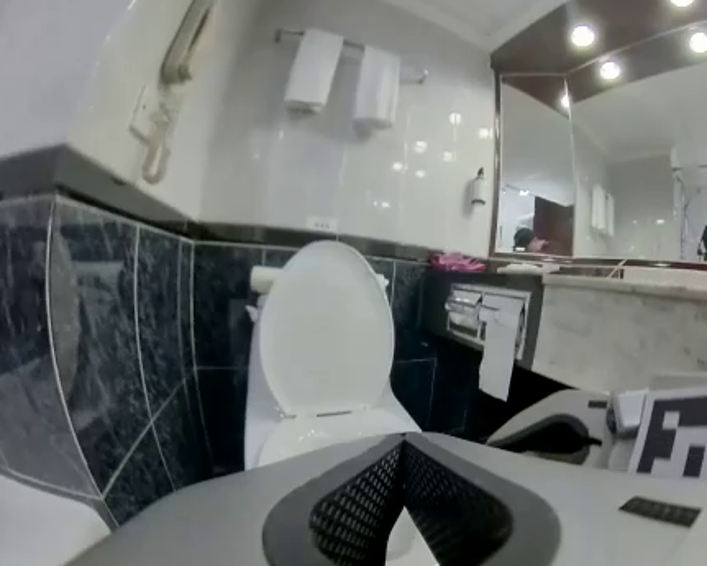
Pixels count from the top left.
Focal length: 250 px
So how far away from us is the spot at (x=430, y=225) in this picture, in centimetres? 96.5cm
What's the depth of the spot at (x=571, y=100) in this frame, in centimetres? 83.5cm
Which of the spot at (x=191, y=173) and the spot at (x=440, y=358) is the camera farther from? the spot at (x=440, y=358)
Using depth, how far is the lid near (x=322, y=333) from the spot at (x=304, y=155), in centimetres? 61.1cm
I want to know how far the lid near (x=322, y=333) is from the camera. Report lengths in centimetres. 64.4cm
